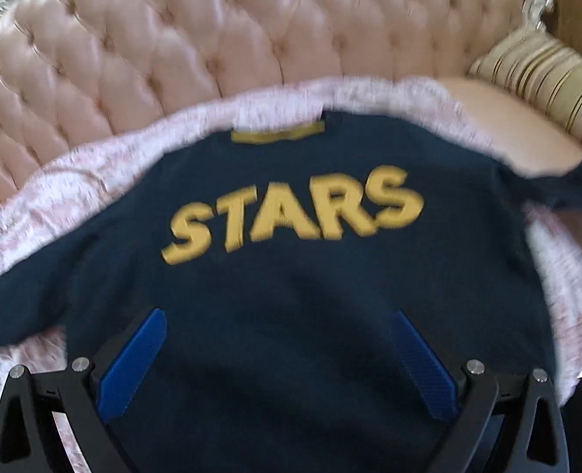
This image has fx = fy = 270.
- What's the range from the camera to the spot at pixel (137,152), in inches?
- Estimated at 14.6 inches.
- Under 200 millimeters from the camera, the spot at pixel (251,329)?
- yes
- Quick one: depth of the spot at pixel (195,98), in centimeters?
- Estimated at 45.7 centimeters.
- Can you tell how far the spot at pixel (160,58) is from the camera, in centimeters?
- It's about 37.8 centimeters away.
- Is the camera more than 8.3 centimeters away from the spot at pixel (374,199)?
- yes
